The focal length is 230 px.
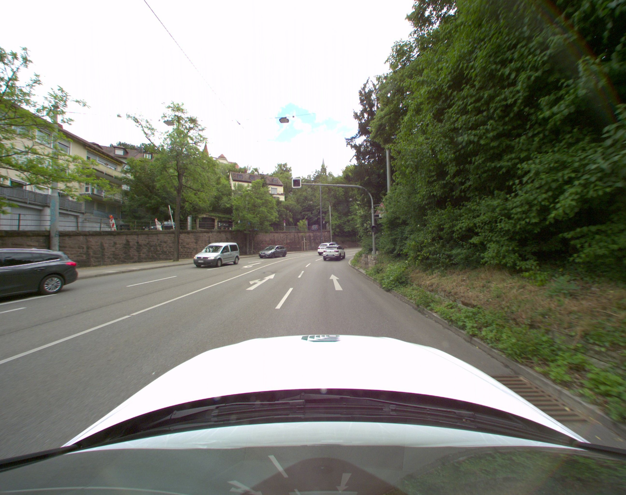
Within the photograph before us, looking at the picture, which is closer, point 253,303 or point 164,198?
point 253,303

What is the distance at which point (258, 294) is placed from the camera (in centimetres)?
767

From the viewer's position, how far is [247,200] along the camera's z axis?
33.7 metres

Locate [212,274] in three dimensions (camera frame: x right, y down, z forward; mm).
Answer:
(-5822, 1566, 13009)

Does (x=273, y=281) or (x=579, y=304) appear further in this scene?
(x=273, y=281)

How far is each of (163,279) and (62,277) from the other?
3456 millimetres

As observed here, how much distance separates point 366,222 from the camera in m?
20.7

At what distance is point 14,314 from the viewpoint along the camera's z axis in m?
5.41

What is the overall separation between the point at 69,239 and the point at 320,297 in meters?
17.3

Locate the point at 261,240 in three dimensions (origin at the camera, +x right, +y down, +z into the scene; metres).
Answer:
(-9.00, -0.91, 37.75)

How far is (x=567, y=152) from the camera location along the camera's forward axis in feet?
11.5

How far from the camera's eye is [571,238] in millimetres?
3691

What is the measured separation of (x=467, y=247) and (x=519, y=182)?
262 cm

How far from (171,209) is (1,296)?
27.5 m

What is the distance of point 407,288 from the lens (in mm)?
7440

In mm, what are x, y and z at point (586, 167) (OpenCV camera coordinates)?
(3341, -970, 2912)

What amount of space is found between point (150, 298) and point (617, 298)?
971cm

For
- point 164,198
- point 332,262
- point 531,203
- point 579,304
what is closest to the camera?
point 579,304

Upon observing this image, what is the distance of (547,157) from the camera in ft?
11.5

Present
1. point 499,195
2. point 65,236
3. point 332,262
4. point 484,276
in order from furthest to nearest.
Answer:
point 332,262
point 65,236
point 484,276
point 499,195

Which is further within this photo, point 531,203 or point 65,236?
point 65,236

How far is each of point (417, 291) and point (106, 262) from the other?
20680 millimetres

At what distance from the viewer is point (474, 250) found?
6140 mm
